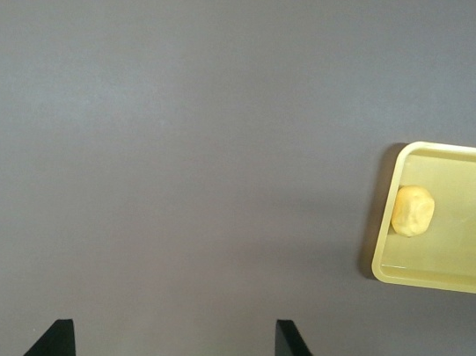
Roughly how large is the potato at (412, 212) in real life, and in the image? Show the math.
Physical span ≈ 8.8 cm
Endpoints: (407, 235), (419, 186)
Apparent span = √((419 − 407)² + (235 − 186)²) = 50 px
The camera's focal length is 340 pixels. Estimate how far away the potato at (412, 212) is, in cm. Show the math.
Depth = focal length × physical span / apparent span = 340 × 8.8 / 50 = 59.8 cm
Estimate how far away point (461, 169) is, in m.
0.603
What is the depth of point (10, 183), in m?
0.656
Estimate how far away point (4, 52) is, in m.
0.610
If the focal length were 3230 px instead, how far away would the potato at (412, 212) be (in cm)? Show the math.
Depth = focal length × physical span / apparent span = 3230 × 8.8 / 50 = 568.5 cm
